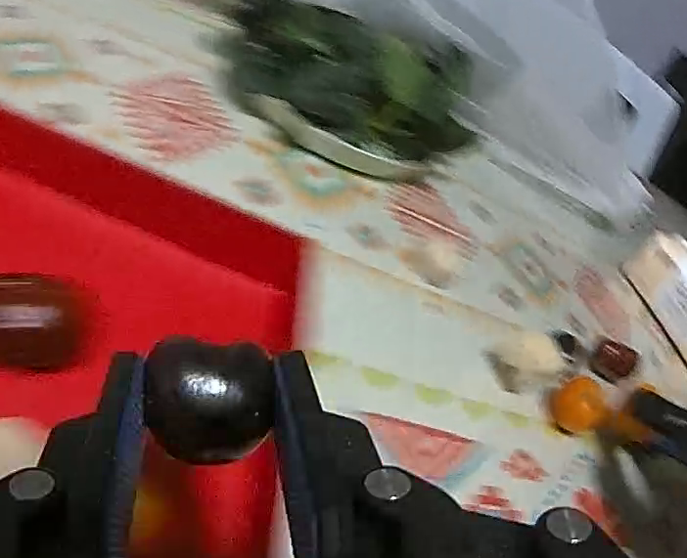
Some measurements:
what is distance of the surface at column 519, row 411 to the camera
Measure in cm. 31.7 centimetres
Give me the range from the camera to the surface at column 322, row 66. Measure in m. 0.341 metres
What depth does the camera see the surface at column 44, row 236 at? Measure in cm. 22.0 centimetres
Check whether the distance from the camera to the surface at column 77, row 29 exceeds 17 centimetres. Yep
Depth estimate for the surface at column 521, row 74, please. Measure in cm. 54.0 centimetres
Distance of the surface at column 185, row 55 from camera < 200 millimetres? Nope
